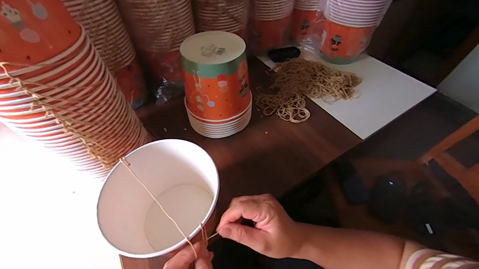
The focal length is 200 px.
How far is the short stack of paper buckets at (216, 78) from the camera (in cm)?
46.8
